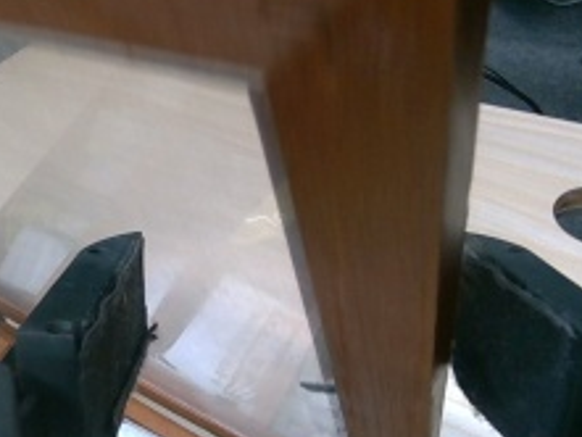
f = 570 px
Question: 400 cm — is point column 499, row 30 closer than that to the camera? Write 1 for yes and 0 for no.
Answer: 1

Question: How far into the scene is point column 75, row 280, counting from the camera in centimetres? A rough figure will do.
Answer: 8 cm

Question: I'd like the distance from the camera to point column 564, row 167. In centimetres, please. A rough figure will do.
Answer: 38 cm

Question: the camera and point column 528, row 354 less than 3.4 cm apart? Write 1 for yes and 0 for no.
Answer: 0

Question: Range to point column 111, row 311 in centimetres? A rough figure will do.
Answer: 7 cm

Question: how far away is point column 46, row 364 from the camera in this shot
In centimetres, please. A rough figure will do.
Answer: 6 cm

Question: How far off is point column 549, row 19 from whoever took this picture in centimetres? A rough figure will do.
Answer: 173 cm

